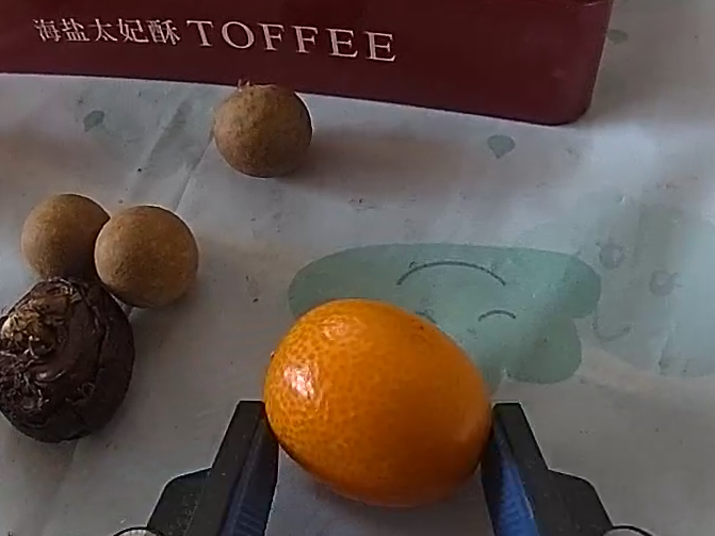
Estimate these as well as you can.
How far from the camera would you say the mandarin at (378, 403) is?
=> 10.1 cm
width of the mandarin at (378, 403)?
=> 3.9 cm
